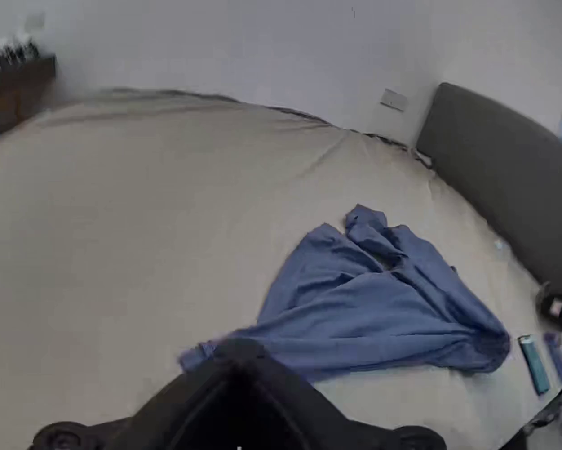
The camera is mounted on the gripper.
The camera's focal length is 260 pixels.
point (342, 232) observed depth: 53 centimeters.
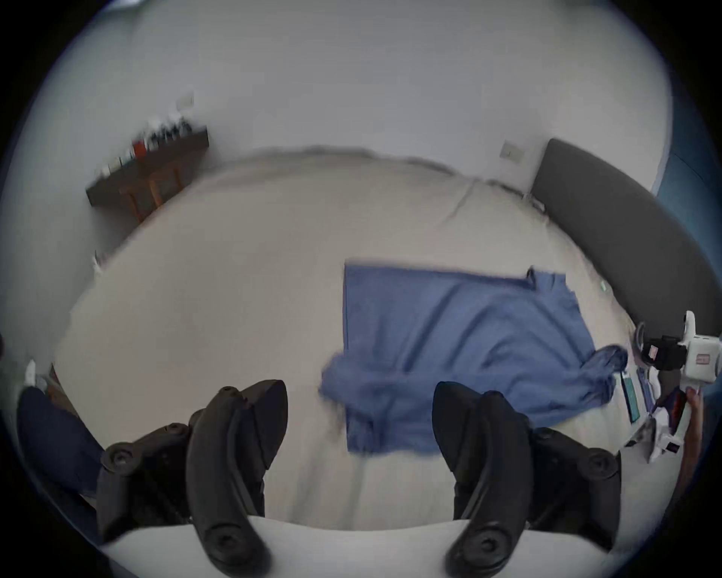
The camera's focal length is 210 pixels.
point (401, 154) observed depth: 111 centimeters.
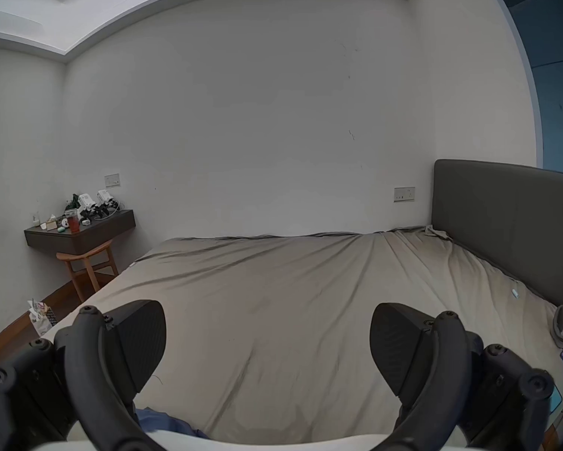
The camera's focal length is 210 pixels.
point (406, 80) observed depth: 108 centimeters.
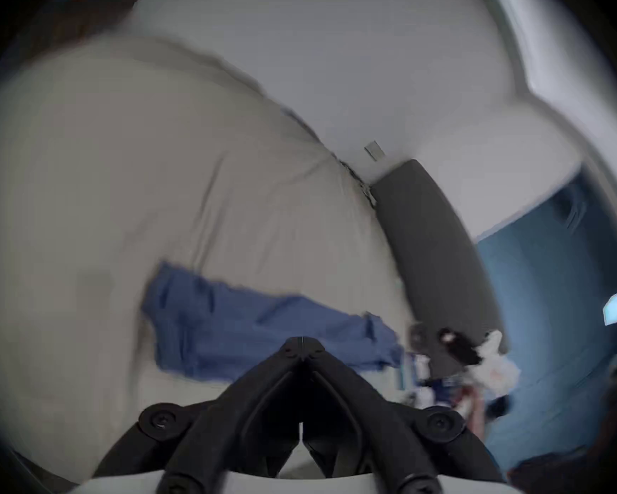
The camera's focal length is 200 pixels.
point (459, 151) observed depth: 119 centimeters.
